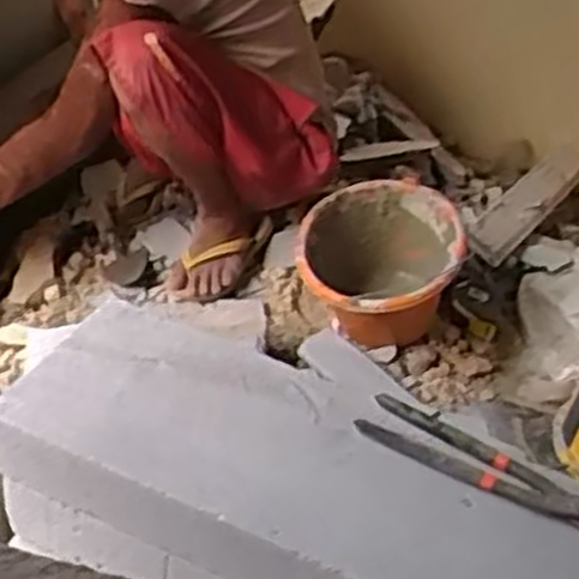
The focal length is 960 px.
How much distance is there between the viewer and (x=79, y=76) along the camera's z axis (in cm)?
141.3

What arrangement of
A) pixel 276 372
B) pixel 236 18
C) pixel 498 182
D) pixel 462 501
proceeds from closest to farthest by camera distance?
pixel 462 501
pixel 276 372
pixel 236 18
pixel 498 182

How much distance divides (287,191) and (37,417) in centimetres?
80.6

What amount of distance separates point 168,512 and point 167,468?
3.7 cm

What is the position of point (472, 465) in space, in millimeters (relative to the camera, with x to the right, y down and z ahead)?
(157, 151, 813)

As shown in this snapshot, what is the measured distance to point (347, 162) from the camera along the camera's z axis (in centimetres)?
178.5

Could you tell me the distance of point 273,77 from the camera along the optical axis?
1474 mm

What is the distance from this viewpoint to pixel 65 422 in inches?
31.92

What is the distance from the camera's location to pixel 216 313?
1.500 meters

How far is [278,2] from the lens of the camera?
58.98 inches

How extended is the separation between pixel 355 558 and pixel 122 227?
3.713ft

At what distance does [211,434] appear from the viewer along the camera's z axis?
2.730 feet

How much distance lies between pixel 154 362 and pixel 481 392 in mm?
706

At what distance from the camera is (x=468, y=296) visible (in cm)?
155.6

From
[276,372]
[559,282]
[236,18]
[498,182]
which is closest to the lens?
[276,372]

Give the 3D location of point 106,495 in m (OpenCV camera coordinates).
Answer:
(-0.152, 0.171, 0.793)

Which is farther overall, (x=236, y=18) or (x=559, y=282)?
(x=559, y=282)

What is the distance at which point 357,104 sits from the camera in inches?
74.25

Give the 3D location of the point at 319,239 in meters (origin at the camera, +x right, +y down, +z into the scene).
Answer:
(0.047, -0.078, 1.505)

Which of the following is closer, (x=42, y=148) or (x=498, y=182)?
(x=42, y=148)

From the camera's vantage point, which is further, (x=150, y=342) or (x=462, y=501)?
(x=150, y=342)

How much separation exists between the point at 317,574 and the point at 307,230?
2.592 feet

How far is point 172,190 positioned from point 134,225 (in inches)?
3.78
